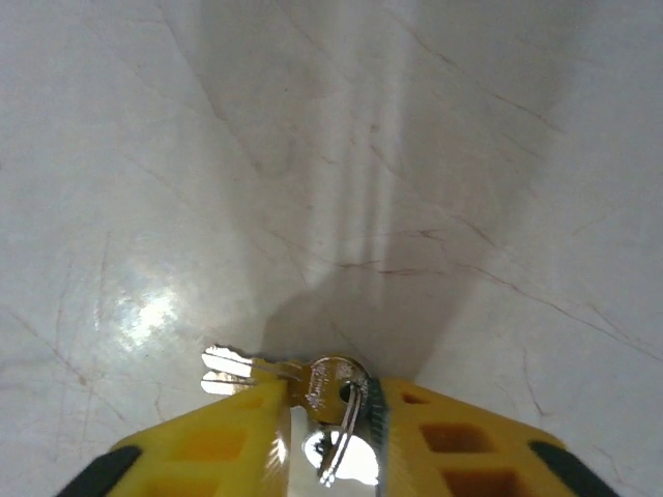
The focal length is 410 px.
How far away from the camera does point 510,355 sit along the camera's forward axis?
91 millimetres

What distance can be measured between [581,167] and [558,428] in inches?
2.31

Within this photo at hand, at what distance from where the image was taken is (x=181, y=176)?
90mm

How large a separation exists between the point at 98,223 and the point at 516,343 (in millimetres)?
98

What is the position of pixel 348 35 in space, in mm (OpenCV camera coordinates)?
(5, -44, 83)

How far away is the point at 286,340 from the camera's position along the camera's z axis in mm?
94

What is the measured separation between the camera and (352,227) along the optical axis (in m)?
0.09

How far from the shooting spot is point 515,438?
0.06 m

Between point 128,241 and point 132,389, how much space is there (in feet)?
0.12

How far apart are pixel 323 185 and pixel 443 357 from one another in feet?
0.15

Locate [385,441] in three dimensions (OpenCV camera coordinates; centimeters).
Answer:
(1.2, 3.8, 8.0)

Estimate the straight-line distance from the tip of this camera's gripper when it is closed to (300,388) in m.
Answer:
0.008

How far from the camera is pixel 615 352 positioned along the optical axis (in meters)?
0.09

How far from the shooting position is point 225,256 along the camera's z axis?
0.09 metres

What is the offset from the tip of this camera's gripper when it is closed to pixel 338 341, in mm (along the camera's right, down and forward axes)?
(1, -14, 0)

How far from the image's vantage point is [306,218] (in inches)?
3.52

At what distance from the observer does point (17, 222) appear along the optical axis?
0.09 metres

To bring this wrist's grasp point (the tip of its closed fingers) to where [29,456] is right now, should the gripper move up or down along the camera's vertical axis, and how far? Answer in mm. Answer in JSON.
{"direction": "down", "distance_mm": 18}

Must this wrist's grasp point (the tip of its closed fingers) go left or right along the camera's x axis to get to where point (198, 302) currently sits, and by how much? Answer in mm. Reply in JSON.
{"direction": "left", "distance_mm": 31}

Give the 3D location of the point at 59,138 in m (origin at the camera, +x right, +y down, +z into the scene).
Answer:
(-0.060, -0.025, 0.091)

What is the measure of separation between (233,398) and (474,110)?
0.251 feet

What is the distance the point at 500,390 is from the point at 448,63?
7.2 centimetres
